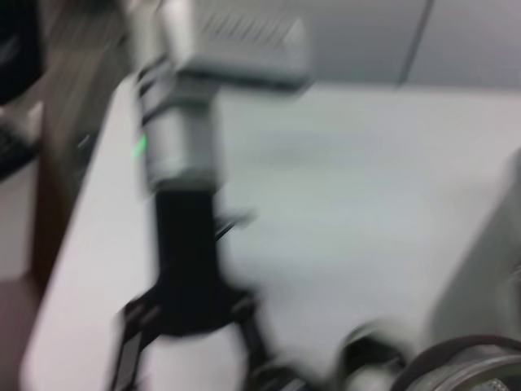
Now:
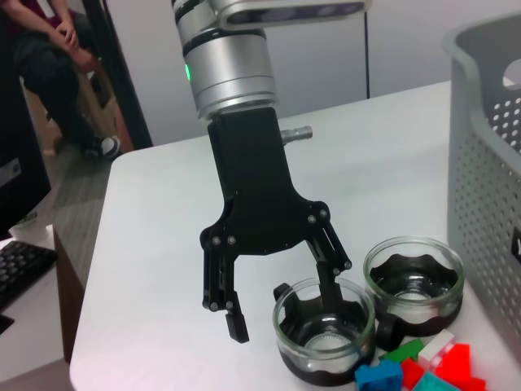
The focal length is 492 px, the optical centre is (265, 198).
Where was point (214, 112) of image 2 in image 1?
moved
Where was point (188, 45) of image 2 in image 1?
moved
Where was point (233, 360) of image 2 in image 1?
out of view
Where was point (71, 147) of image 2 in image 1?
out of view
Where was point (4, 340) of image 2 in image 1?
out of view
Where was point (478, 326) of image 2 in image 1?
out of view
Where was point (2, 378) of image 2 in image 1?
out of view
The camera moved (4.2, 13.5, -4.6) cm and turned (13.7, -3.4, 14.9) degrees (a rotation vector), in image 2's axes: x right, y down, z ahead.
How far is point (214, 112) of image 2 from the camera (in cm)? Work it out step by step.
Same point in image 1: it moved, so can't triangulate
Depth ≈ 29.8 cm
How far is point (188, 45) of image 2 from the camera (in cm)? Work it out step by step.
Same point in image 1: it moved, so can't triangulate
Depth ≈ 30.2 cm
